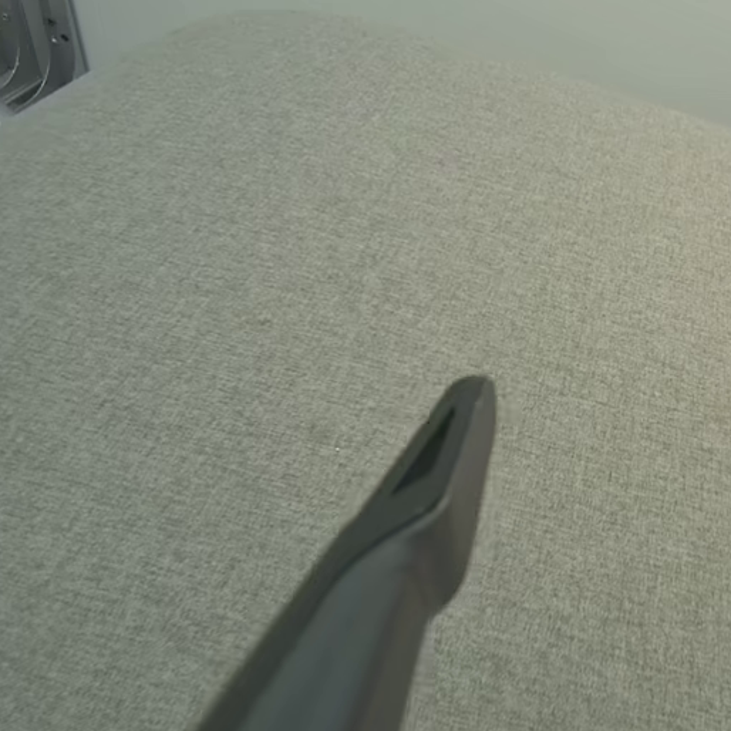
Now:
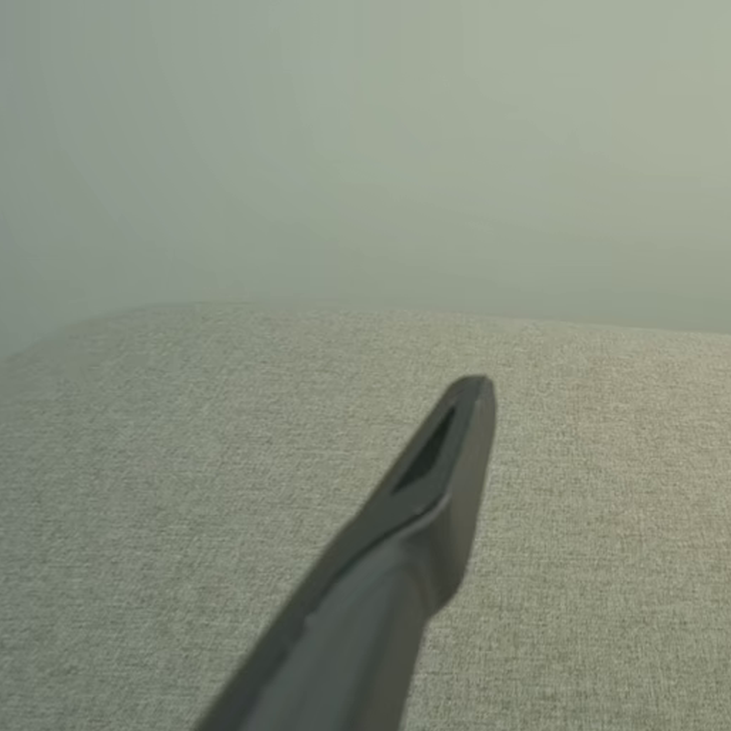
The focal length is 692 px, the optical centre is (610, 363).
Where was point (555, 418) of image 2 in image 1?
[715, 209]
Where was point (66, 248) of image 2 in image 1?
out of view
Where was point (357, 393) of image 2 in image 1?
[523, 138]
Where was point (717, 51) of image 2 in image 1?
out of view
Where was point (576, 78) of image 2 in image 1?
out of view
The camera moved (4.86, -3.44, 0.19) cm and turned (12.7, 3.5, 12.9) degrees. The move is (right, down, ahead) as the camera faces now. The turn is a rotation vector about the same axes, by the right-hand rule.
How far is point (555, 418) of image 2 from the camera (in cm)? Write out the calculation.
Match in image 1: (715, 209)
Lens distortion: small
Without the rotation = (715, 209) rotated by (-12.7, -3.5, -12.9) degrees = (651, 350)
Disparity in x = 651 - 555 = 96 px
Pixels from centre = 651 - 610 = 41 px
Depth = (focal length * move right - pixels from centre * move ahead) / disparity = (692 * 4.86 - 41 * 0.19) / 96 = (3363.12 - 7.79) / 96 = 3355.33 / 96 = 35.0 cm
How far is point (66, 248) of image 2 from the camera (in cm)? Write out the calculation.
Match in image 1: out of view, so can't triangulate
Depth ≈ 60.8 cm
